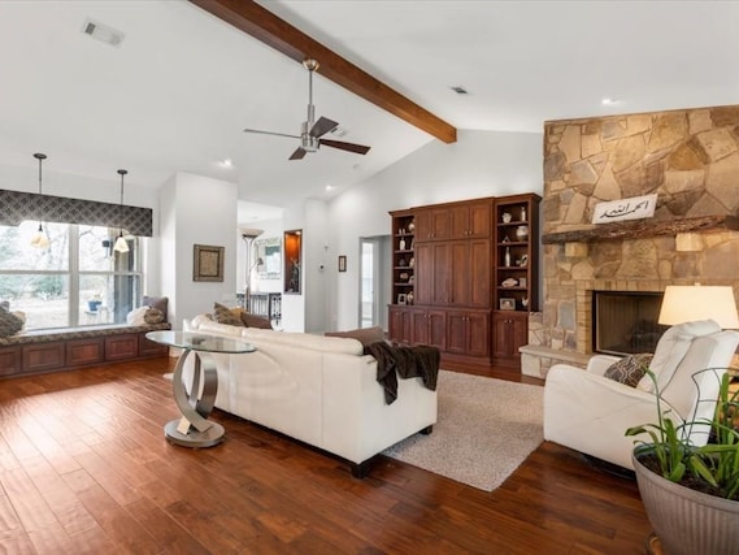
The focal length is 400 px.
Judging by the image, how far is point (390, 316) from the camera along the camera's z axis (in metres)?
7.08

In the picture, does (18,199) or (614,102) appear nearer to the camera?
(614,102)

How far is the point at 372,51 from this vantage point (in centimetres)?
404

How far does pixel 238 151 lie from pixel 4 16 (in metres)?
2.99

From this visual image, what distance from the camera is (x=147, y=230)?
22.2 ft

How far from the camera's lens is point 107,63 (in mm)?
3982

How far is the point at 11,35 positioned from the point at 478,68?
4190mm

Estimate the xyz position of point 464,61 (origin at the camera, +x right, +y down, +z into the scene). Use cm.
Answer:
(91, -206, 385)

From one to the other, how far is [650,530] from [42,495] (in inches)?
133

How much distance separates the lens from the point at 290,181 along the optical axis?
300 inches

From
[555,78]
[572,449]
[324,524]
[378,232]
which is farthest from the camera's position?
[378,232]

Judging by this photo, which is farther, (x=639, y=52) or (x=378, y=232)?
(x=378, y=232)

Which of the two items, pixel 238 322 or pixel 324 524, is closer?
pixel 324 524

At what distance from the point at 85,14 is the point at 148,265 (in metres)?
4.24

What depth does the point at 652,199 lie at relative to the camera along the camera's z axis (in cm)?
445

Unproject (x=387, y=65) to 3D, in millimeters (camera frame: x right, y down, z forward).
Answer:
(198, -2277, 4346)

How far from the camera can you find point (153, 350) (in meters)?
6.36

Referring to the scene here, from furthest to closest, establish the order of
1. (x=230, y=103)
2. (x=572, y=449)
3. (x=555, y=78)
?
(x=230, y=103), (x=555, y=78), (x=572, y=449)

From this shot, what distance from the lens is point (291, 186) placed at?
310 inches

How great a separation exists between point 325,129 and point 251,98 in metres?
1.79

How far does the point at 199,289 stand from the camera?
677cm

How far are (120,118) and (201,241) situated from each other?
2.30 meters

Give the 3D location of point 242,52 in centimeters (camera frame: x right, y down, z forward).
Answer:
(-130, -230, 415)
